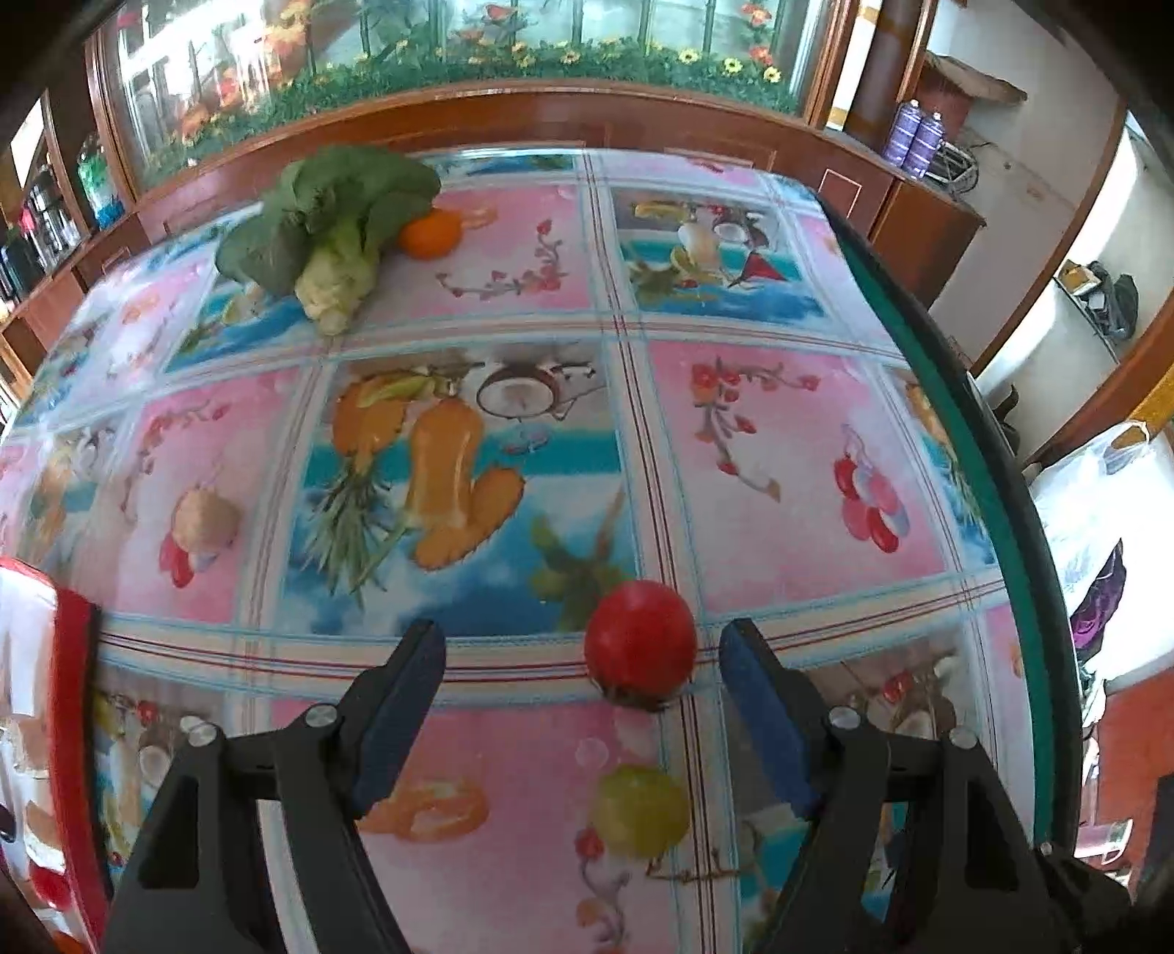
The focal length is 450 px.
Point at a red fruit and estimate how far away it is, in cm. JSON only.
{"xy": [642, 634], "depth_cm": 10.9}
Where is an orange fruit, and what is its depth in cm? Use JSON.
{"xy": [430, 236], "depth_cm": 20.4}
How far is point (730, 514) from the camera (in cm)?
15.5
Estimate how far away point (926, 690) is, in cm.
12.4
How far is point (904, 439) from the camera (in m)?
0.182
